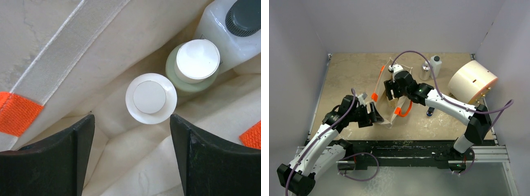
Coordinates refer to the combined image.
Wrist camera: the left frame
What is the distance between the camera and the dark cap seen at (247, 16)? 6.0 inches
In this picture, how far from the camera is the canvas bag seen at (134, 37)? 6.8 inches
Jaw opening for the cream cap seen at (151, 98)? 2.7 inches
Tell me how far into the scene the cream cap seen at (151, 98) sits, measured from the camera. 7.4 inches
